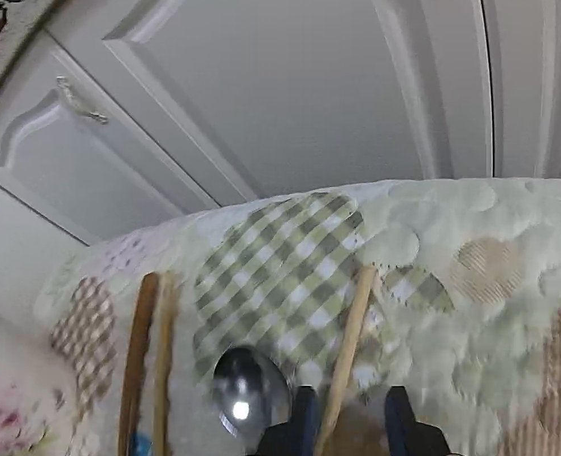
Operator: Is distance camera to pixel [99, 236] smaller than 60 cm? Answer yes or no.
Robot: no
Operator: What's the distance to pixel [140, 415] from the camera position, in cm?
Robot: 16.4 cm
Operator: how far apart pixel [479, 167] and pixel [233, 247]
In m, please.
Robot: 0.390 m
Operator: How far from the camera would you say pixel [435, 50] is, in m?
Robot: 0.305 m
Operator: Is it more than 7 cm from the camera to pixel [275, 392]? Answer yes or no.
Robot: yes
